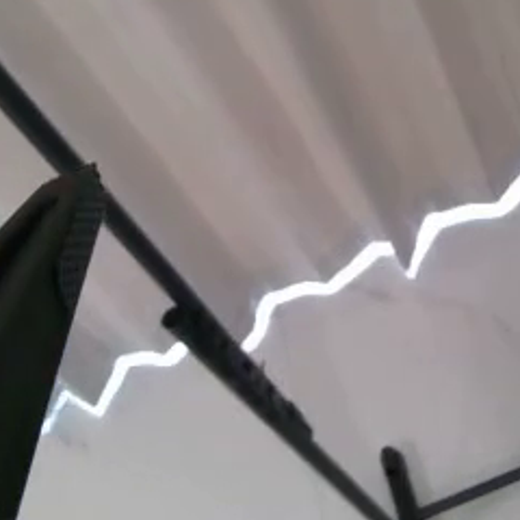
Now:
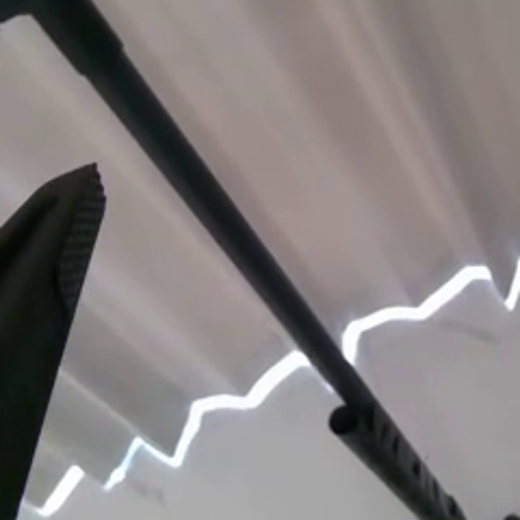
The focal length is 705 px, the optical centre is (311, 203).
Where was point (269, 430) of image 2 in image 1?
[186, 385]
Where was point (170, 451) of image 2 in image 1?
[94, 402]
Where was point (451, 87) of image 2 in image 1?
[340, 67]
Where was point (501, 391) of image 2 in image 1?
[393, 344]
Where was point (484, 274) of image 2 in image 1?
[388, 250]
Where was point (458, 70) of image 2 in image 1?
[345, 51]
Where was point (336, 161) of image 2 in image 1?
[239, 133]
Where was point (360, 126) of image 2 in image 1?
[259, 101]
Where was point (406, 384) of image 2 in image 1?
[311, 341]
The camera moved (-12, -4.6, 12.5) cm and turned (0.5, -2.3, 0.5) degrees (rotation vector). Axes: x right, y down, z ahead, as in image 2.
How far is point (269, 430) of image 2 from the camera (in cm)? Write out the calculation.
Match in image 1: (186, 385)
Lens distortion: small
Without the rotation = (186, 385) rotated by (-0.5, 2.3, -0.5) degrees = (216, 391)
Parallax in x = 216 − 269 = -53 px
Pixels from centre = 216 − 311 = -95 px
Depth = (focal length × move right − pixels from centre × move ahead) ÷ parallax = (705 × (-12) − (-95) × 12.5) ÷ (-53) = (-8460 − (-1187.5)) ÷ (-53) = -7272.5 ÷ (-53) = 137.2 cm
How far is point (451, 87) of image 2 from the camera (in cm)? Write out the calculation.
Match in image 1: (340, 67)
Lens distortion: small
Without the rotation = (340, 67) rotated by (-0.5, 2.3, -0.5) degrees = (367, 73)
Parallax in x = 367 − 451 = -84 px
Pixels from centre = 367 − 311 = 56 px
Depth = (focal length × move right − pixels from centre × move ahead) ÷ parallax = (705 × (-12) − 56 × 12.5) ÷ (-84) = (-8460 − 700) ÷ (-84) = -9160 ÷ (-84) = 109.0 cm
